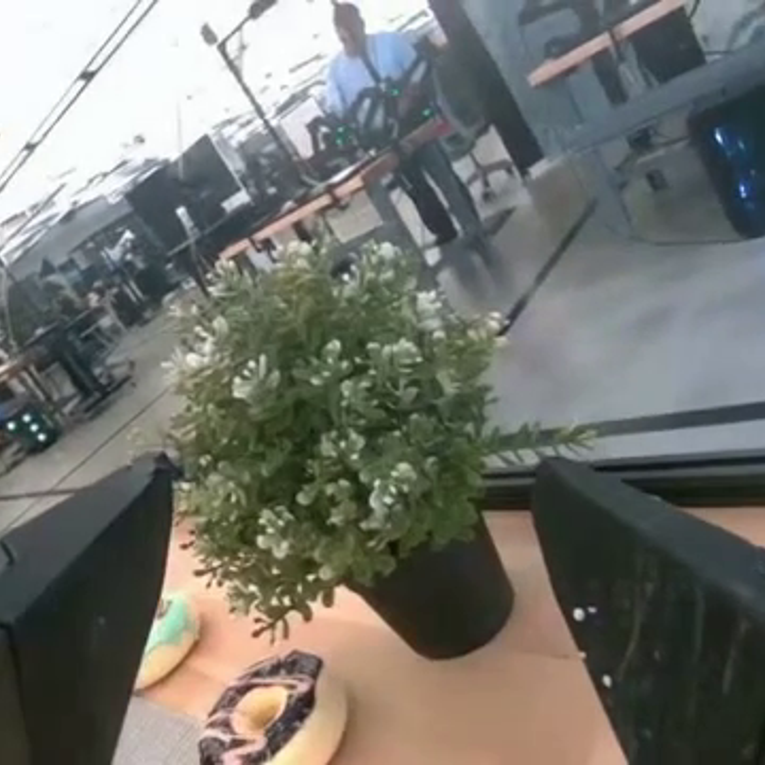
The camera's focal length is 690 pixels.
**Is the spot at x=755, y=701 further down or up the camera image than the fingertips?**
In the camera image, the spot at x=755, y=701 appears further down.

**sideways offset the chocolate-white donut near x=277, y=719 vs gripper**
2.1 cm to the left or so.

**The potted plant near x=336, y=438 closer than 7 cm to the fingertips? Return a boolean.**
false

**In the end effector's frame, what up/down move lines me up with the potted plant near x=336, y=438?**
Go 6.1 cm down.

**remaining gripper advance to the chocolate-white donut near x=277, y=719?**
The chocolate-white donut near x=277, y=719: 16.5 cm.

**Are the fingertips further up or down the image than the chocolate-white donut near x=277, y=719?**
In the image, the fingertips appear further up.

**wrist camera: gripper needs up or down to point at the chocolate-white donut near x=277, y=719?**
Down, in the camera frame.

